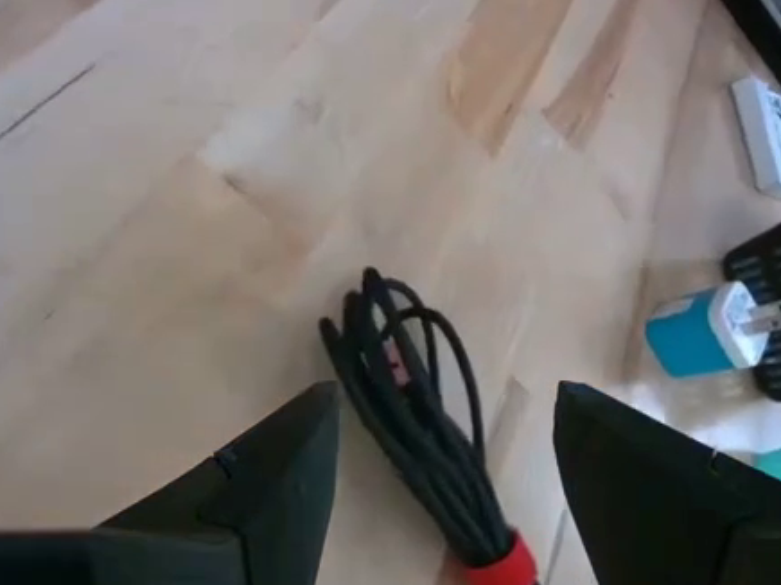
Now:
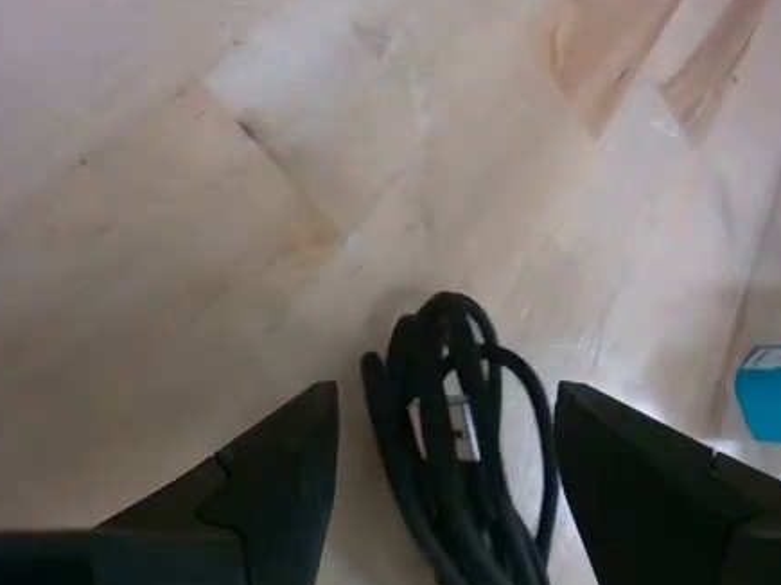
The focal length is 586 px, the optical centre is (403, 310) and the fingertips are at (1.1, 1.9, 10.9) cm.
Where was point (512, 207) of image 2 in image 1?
[432, 218]
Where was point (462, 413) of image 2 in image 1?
[395, 350]
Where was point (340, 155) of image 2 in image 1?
[300, 194]
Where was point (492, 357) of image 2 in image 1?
[422, 316]
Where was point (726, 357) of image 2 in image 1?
[634, 314]
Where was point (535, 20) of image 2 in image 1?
[433, 79]
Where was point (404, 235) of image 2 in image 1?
[352, 246]
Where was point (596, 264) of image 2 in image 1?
[509, 256]
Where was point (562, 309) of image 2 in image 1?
[485, 292]
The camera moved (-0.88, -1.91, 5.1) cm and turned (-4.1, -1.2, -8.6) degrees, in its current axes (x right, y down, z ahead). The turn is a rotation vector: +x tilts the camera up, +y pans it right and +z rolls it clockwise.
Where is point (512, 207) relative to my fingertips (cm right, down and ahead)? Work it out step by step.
Match in image 1: (432, 218)
Lens distortion: small
Without the rotation = (432, 218) rotated by (4.1, 1.2, 8.6) degrees = (462, 181)
Parallax in x = 462 - 512 = -50 px
Pixels from centre = 462 - 403 = 59 px
Depth = (focal length * move right - pixels from centre * move ahead) / parallax = (586 * (-0.88) - 59 * 5.1) / (-50) = (-515.68 - 300.9) / (-50) = -816.58 / (-50) = 16.3 cm
Right of the camera = (x - centre x) * depth / focal length = (512 - 403) * 16.3 / 586 = 3.0 cm
Down from the camera = (y - centre y) * depth / focal length = (207 - 310) * 16.3 / 586 = -2.9 cm
From the fingertips = (right, down, depth) - fingertips = (3.0, -2.9, 16.3) - (1.1, 1.9, 10.9) = (1.9, -4.8, 5.4) cm
Would closing now pinch that exact spot? no
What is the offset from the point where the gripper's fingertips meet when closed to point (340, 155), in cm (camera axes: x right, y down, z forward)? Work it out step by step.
Match in image 1: (300, 194)
Lens distortion: small
Without the rotation = (300, 194) rotated by (4.1, 1.2, 8.6) degrees = (333, 137)
Parallax in y = 137 - 155 = -18 px
Pixels from centre = 137 - 310 = -173 px
Depth = (focal length * move down - pixels from centre * move ahead) / parallax = (586 * (-1.91) - (-173) * 5.1) / (-18) = (-1119.26 - (-882.3)) / (-18) = -236.96 / (-18) = 13.2 cm
Right of the camera = (x - centre x) * depth / focal length = (340 - 403) * 13.2 / 586 = -1.4 cm
Down from the camera = (y - centre y) * depth / focal length = (155 - 310) * 13.2 / 586 = -3.5 cm
From the fingertips = (right, down, depth) - fingertips = (-1.4, -3.5, 13.2) - (1.1, 1.9, 10.9) = (-2.5, -5.4, 2.3) cm
Would closing now pinch that exact spot? no
